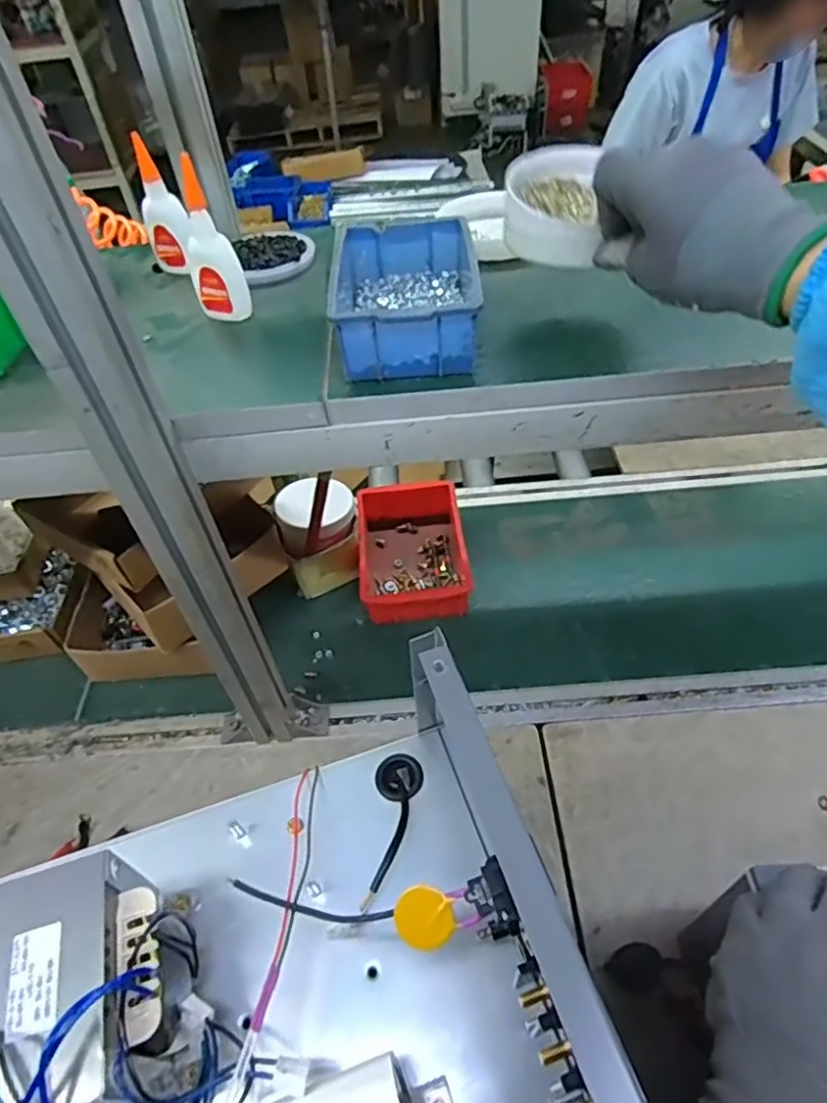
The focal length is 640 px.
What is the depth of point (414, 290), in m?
0.438
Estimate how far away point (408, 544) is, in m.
0.808
